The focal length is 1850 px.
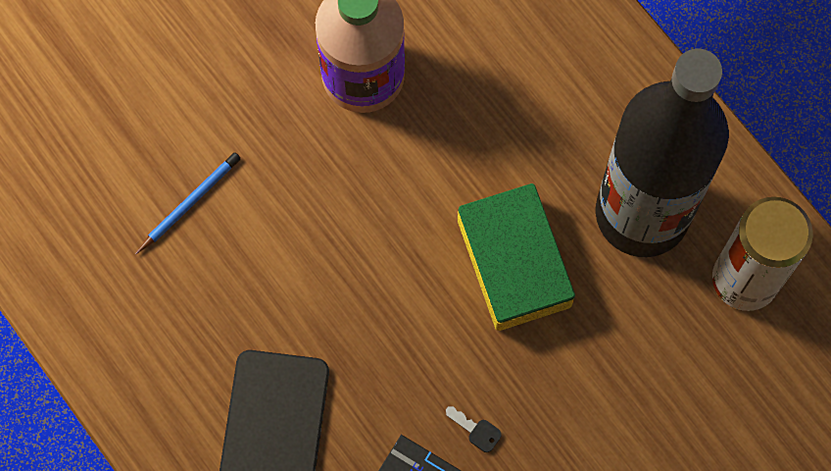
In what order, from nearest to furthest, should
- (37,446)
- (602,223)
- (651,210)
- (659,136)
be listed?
(659,136), (651,210), (602,223), (37,446)

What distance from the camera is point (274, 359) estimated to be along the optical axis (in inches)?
56.17

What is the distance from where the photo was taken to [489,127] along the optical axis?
1.490m

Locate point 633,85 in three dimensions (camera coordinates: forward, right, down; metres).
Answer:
(1.500, 0.177, -0.121)

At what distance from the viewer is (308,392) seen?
1419 millimetres

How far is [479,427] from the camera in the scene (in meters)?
1.416

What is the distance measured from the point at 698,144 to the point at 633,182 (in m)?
0.073

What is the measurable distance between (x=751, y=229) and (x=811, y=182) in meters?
0.920

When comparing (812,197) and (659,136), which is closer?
(659,136)

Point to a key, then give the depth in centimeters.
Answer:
[476, 430], 141.5 centimeters

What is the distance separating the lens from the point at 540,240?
142.8 cm

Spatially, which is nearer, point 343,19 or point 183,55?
point 343,19

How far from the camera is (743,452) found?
4.640 feet

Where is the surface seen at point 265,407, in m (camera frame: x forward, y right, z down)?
(1.416, -0.115, 0.132)

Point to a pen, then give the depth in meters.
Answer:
[190,200], 1.464 meters

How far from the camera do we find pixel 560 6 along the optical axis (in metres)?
1.520

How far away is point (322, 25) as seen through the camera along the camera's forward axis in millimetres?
1396

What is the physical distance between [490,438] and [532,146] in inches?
9.44

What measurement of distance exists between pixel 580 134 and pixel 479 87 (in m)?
0.090
